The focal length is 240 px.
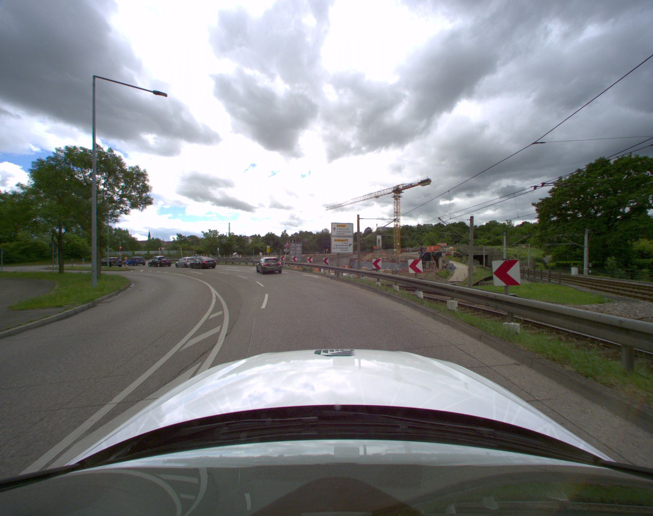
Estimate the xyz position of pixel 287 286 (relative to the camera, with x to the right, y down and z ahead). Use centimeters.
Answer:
(-231, 156, 1304)

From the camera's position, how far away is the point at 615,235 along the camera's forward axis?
37.0m

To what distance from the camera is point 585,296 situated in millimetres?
13505

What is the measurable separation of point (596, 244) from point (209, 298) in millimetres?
63472

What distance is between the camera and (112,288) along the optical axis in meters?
12.3

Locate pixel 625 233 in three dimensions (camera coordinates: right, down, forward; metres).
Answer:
(45.31, -3.45, 37.55)

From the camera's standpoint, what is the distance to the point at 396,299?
339 inches

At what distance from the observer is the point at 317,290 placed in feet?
36.4

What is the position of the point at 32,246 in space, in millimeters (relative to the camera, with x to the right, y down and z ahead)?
(-61757, -2170, 50577)

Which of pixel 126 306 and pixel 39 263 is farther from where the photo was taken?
pixel 39 263

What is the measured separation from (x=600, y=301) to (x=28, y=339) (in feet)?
71.2

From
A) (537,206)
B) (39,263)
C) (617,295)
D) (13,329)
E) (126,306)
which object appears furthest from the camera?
(39,263)

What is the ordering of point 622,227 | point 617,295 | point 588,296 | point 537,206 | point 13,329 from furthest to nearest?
1. point 537,206
2. point 622,227
3. point 617,295
4. point 588,296
5. point 13,329

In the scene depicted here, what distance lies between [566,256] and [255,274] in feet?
280

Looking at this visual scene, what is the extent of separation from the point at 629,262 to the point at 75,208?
239ft

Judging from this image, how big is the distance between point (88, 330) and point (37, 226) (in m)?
23.8

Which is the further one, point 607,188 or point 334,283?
point 607,188

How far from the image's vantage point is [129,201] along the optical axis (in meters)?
17.6

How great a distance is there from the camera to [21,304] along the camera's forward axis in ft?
26.4

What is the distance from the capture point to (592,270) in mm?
38874

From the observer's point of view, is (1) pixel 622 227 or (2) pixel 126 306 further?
(1) pixel 622 227

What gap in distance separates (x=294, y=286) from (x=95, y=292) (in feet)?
28.3

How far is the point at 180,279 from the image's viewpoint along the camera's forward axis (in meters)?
19.7
